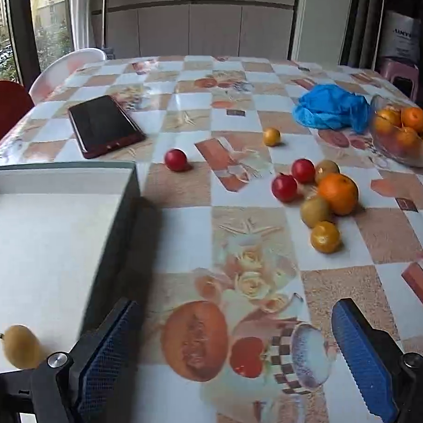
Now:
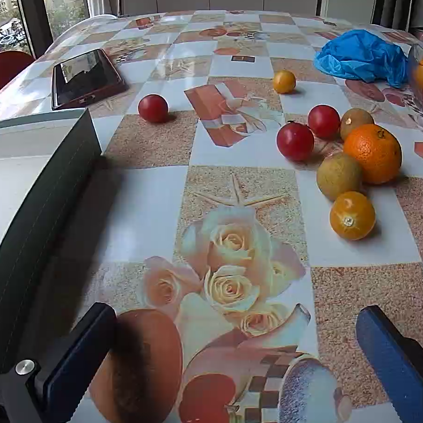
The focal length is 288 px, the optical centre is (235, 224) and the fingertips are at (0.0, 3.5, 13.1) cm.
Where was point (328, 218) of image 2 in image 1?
[309, 239]
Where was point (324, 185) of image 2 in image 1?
[305, 218]
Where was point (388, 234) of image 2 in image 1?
[350, 247]
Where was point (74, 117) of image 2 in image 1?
[121, 168]
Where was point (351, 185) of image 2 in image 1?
[323, 217]
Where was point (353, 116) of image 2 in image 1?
[324, 166]
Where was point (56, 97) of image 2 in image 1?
[82, 142]
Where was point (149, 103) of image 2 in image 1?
[172, 156]
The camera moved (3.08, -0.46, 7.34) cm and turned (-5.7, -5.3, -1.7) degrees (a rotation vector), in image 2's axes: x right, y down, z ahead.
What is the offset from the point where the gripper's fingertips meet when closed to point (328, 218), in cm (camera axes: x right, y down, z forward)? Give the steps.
Match in image 1: (309, 239)
Lens distortion: too large to triangulate
Depth: about 14.8 cm
Right of the camera: about 5.0 cm
Down from the camera: about -0.3 cm
Offset = (right, down, depth) - fingertips = (5.0, -0.3, 14.8) - (0.0, 3.5, 13.1) = (5.0, -3.8, 1.7) cm
Between the fingers? no
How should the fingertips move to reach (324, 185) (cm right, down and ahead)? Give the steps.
Match in image 1: (305, 218)
Lens distortion: small
Corrected for the turn = (305, 218) rotated by (5.7, 5.3, 1.7) degrees = (335, 191)
Parallax in x = 335 - 324 = 11 px
Pixels from centre = 335 - 235 = 100 px
Depth = (focal length * move right - pixels from centre * move ahead) / parallax = (288 * 3.08 - 100 * 7.34) / 11 = (887.04 - 734) / 11 = 153.04 / 11 = 13.9 cm
Right of the camera = (x - centre x) * depth / focal length = (324 - 235) * 13.9 / 288 = 4.3 cm
Down from the camera = (y - centre y) * depth / focal length = (185 - 224) * 13.9 / 288 = -1.9 cm
Offset = (right, down, depth) - fingertips = (4.3, -1.9, 13.9) - (0.0, 3.5, 13.1) = (4.3, -5.4, 0.8) cm
Between the fingers? no
